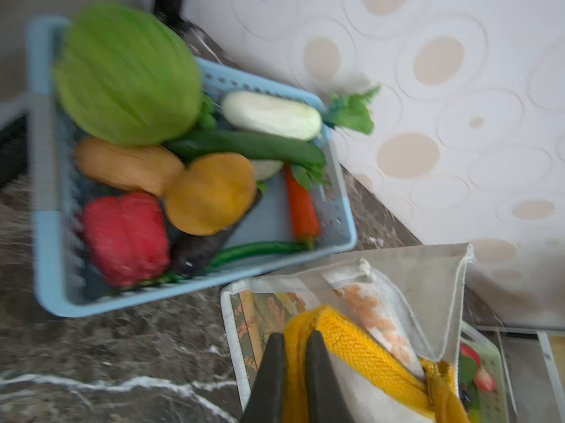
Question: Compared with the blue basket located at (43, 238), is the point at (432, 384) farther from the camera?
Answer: no

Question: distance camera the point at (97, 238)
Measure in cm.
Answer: 18.8 cm

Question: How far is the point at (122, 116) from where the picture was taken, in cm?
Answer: 17.7 cm

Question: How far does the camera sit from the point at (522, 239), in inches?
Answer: 18.7 in

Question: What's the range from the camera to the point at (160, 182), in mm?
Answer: 223 mm

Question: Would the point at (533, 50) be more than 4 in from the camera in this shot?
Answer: yes

